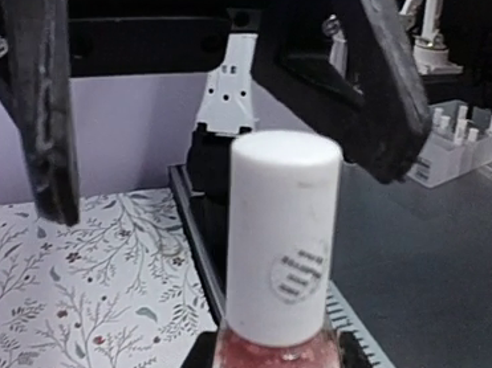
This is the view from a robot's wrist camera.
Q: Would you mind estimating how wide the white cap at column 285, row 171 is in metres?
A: 0.015 m.
